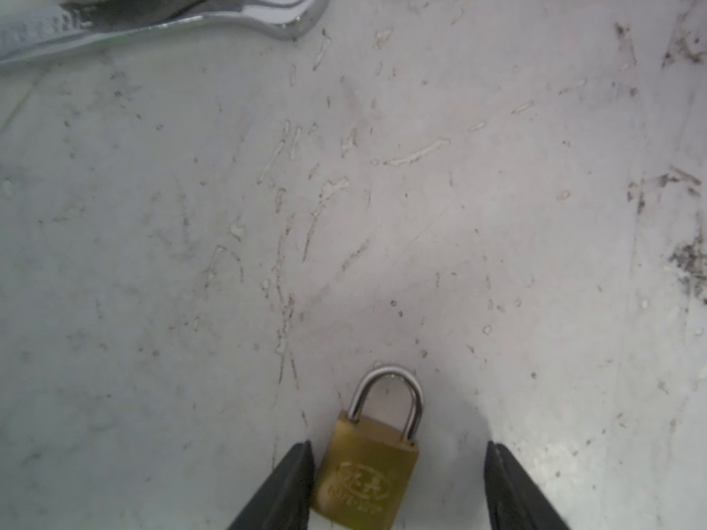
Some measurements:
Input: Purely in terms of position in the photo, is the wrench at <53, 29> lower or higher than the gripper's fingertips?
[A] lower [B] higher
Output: B
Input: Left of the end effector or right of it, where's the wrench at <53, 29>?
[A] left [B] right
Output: A
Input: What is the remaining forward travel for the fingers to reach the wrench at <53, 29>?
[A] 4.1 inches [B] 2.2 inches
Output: B
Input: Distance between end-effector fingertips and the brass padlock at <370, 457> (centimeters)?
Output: 1.2 centimeters
